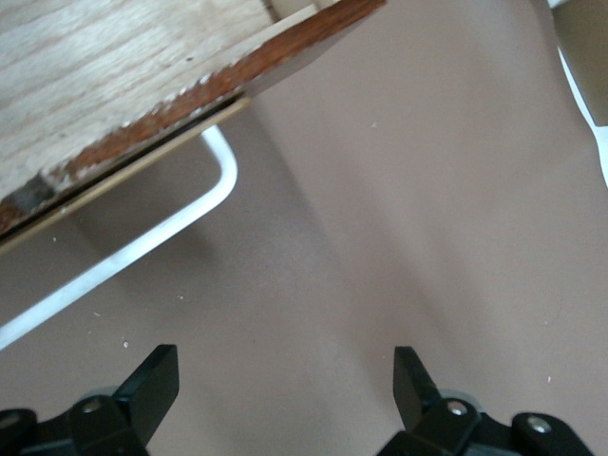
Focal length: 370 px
> Say the depth of the spot at (220, 58). (Unit: centimetres) Round it.
20 centimetres from the camera.
> is the spot at (357, 271) more distant from the lens than the spot at (528, 336)
Reply YES or NO.
NO
> distance from camera to the spot at (351, 216)? (Unit: centimetres) Round it.
Estimated at 36 centimetres.
